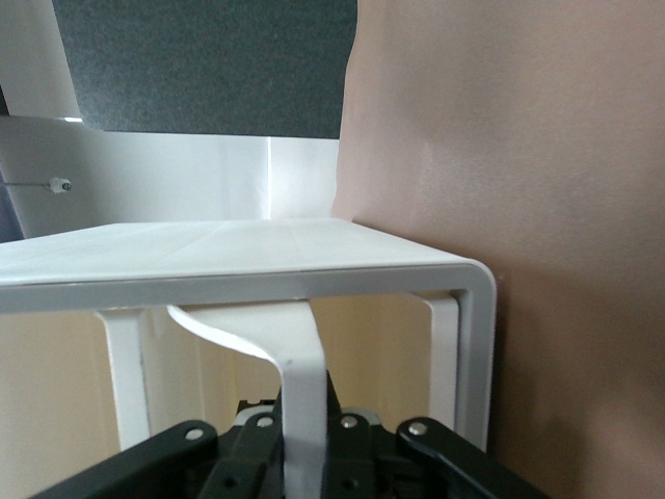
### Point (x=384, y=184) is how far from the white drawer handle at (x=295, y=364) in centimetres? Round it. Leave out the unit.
27

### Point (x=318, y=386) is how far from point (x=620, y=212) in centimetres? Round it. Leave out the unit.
10

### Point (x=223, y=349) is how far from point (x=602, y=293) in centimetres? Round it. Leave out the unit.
19

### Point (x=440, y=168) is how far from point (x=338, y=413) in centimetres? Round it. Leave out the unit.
17

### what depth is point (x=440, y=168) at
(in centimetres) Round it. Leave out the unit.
25

